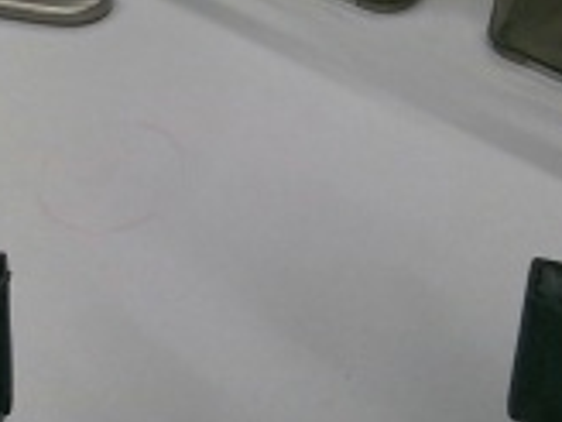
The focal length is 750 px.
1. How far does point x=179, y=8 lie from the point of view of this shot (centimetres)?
Roughly 23.8 cm
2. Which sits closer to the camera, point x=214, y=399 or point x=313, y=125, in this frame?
Point x=214, y=399
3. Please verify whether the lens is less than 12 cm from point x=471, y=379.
No
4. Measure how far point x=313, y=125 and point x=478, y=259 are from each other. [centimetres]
Roughly 5.7 cm
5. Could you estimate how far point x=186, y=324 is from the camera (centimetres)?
Roughly 16.0 cm
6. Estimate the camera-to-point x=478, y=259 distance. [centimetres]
Roughly 16.9 cm
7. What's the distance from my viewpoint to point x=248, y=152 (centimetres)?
Roughly 19.4 cm
